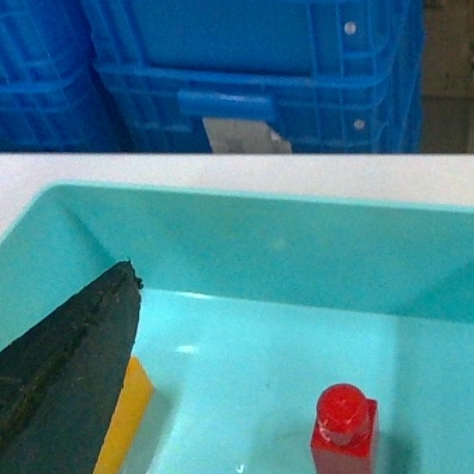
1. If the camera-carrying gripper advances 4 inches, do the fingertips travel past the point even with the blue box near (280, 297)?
no
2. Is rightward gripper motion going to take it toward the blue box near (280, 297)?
no
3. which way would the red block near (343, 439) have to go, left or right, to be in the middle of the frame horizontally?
left
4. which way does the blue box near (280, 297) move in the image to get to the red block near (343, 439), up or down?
down
